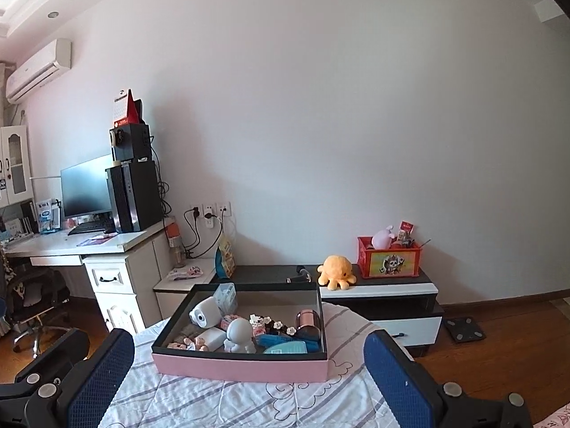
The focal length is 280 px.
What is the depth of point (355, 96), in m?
1.242
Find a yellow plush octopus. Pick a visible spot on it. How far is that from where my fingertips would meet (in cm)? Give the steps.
Where the fingertips would meet: pixel (249, 330), depth ~ 12.9 cm
Yellow plush octopus: pixel (335, 270), depth ~ 128.2 cm
Forward = object depth - fingertip depth = 128.2 - 12.9 = 115.3 cm
Right of the fingertips ~ 42.6 cm
Down from the fingertips ~ 3.8 cm
Straight-line distance = sqrt(forward**2 + right**2 + down**2) = sqrt(115.3**2 + 42.6**2 + 3.8**2) = 123.0 cm
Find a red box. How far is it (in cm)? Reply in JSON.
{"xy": [389, 261], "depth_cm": 129.0}
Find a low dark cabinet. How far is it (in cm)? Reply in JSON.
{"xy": [381, 293], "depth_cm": 118.5}
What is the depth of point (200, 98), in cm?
140.9
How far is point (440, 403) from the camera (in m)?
0.062
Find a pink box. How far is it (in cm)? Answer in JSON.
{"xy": [243, 367], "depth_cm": 39.0}
